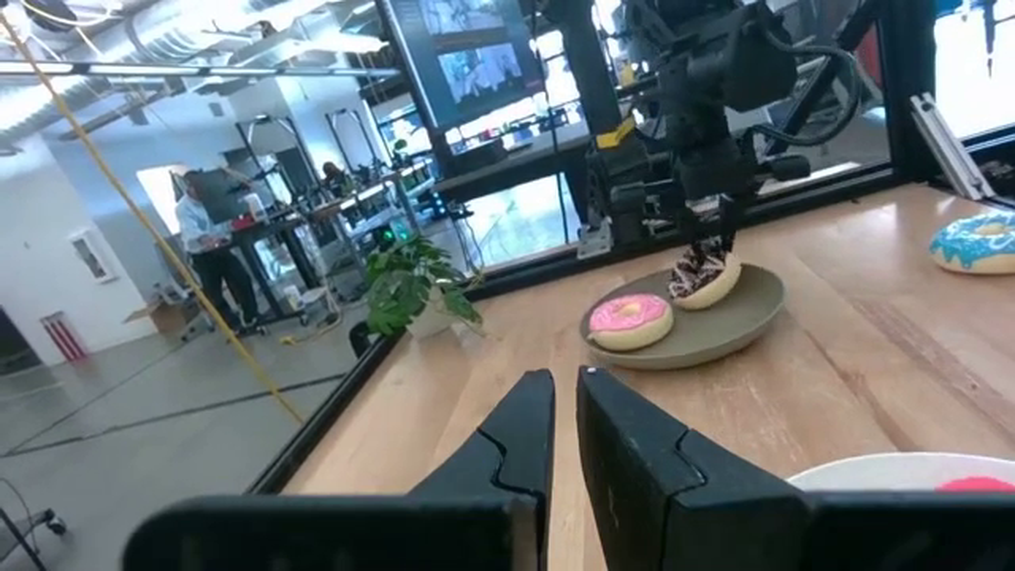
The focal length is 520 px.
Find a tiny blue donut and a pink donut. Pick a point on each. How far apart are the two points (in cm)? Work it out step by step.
Tiny blue donut: pixel (974, 243), depth ≈ 41.9 cm
Pink donut: pixel (631, 318), depth ≈ 49.6 cm
Difference in the image plane ≈ 27.4 cm
Depth difference = 49.6 - 41.9 = 7.7 cm
Straight-line distance = √(difference in the image plane² + depth difference²) = √(27.4² + 7.7²) = 28.5 cm
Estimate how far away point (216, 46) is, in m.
4.294
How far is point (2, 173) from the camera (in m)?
4.424
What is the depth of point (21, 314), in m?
4.674
